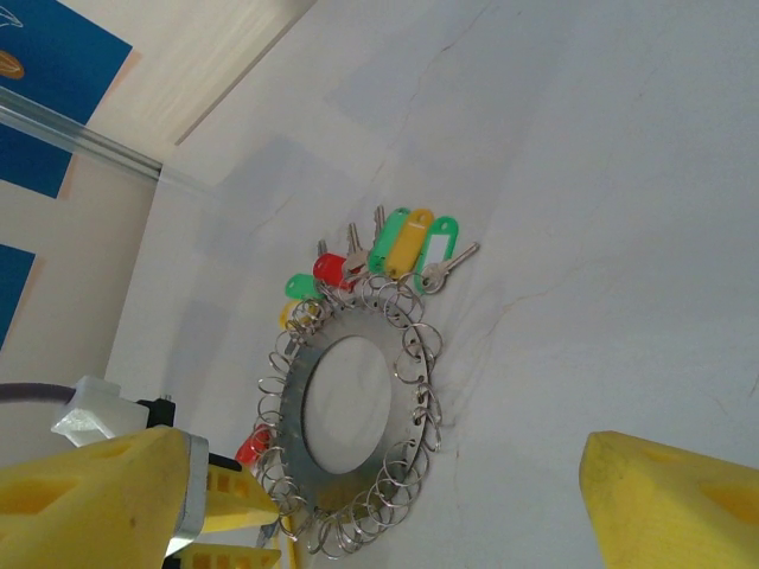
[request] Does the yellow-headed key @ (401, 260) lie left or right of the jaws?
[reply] right
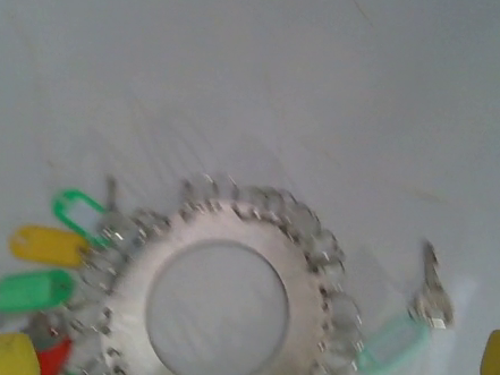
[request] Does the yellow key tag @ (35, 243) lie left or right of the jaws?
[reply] left
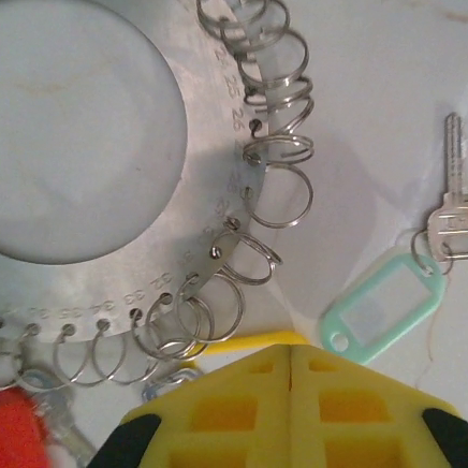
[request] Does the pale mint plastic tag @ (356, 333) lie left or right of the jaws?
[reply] right
